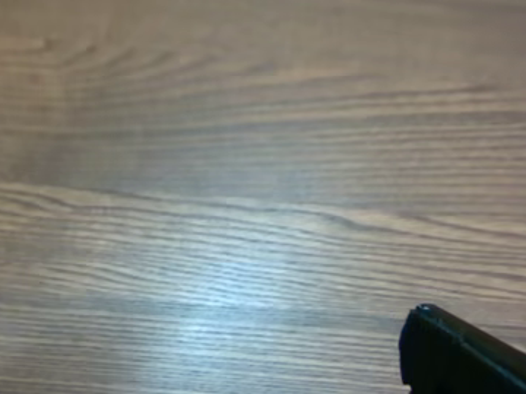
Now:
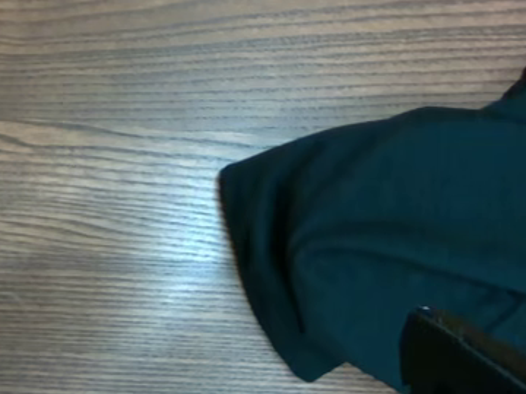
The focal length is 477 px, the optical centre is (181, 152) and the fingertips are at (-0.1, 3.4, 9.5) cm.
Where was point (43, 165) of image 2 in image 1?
[80, 222]
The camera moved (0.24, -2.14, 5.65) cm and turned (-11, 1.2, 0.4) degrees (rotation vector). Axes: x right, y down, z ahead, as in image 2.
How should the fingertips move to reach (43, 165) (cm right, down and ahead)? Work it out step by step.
In image 1: (80, 222)
Lens distortion: small
Corrected for the turn = (80, 222) rotated by (11, -1.2, -0.4) degrees = (71, 131)
Disparity in y = 131 - 165 = -34 px
Pixels from centre = 131 - 152 = -21 px
Depth = (focal length * move down - pixels from centre * move ahead) / disparity = (477 * (-2.14) - (-21) * 5.65) / (-34) = (-1020.78 - (-118.65)) / (-34) = -902.13 / (-34) = 26.5 cm
Right of the camera = (x - centre x) * depth / focal length = (43 - 181) * 26.5 / 477 = -7.7 cm
Down from the camera = (y - centre y) * depth / focal length = (165 - 152) * 26.5 / 477 = 0.7 cm
From the fingertips = (right, down, depth) - fingertips = (-7.7, 0.7, 26.5) - (-0.1, 3.4, 9.5) = (-7.6, -2.7, 17.0) cm
Between the fingers? no
